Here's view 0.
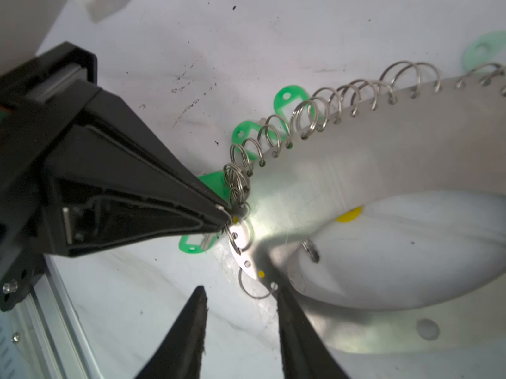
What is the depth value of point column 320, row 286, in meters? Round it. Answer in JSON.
{"answer_m": 0.13}
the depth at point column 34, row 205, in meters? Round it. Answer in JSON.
{"answer_m": 0.07}
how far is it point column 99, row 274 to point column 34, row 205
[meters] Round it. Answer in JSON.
{"answer_m": 0.15}
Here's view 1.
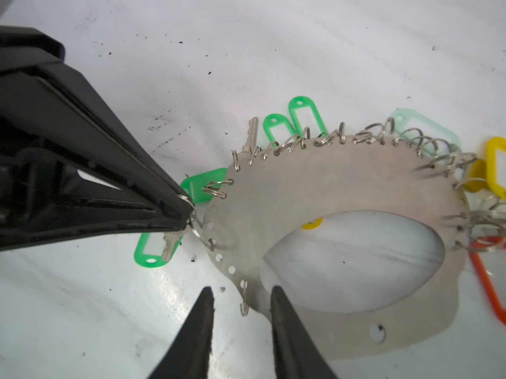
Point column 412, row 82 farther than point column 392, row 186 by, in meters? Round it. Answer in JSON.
{"answer_m": 0.03}
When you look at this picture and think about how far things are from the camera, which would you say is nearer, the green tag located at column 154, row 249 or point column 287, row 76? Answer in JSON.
{"answer": "green tag located at column 154, row 249"}
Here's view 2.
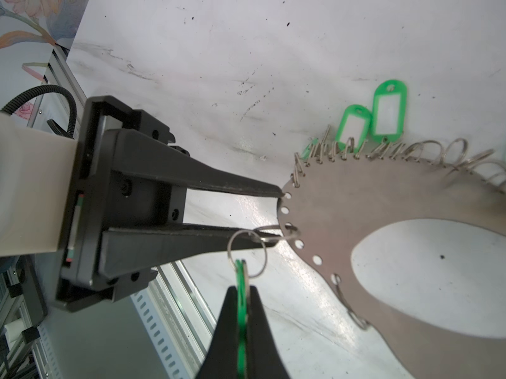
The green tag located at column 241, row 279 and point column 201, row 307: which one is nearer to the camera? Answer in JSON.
{"answer": "green tag located at column 241, row 279"}
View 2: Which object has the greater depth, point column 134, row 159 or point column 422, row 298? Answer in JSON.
{"answer": "point column 422, row 298"}
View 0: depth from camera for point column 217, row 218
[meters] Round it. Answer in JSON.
{"answer_m": 0.11}
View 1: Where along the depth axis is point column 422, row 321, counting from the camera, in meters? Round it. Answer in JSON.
{"answer_m": 0.14}
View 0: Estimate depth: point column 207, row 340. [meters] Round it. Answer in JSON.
{"answer_m": 0.15}
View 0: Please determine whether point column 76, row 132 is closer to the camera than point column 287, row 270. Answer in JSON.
{"answer": true}
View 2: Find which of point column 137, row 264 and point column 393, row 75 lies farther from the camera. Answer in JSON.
{"answer": "point column 393, row 75"}
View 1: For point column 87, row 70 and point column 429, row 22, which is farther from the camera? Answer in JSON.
{"answer": "point column 87, row 70"}
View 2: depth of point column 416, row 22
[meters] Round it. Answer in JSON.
{"answer_m": 0.17}
